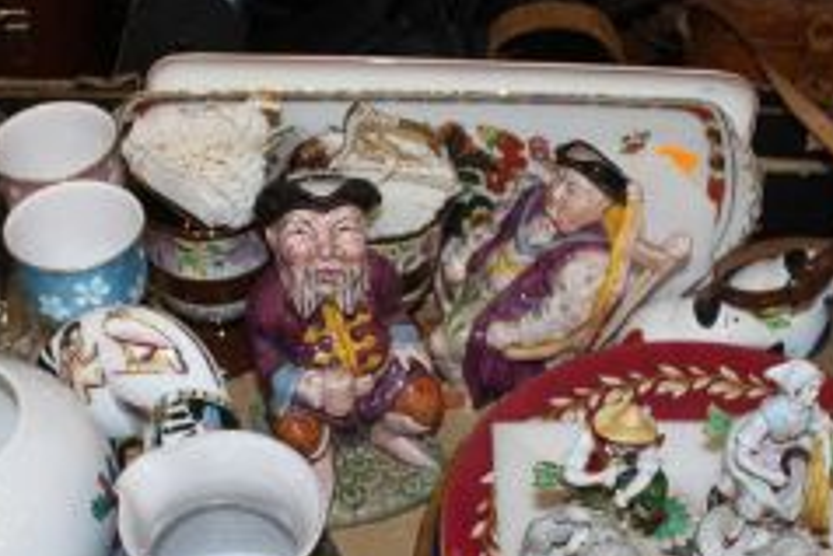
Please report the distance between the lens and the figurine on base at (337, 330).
The camera is 103.0 centimetres from the figurine on base at (337, 330).

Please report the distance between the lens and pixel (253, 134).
The camera is 105.3 centimetres from pixel (253, 134).

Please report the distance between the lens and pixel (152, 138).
The camera is 105.7 centimetres from pixel (152, 138).

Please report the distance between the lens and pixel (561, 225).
The camera is 105.5 centimetres from pixel (561, 225).

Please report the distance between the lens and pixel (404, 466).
The camera is 107.7 centimetres from pixel (404, 466).

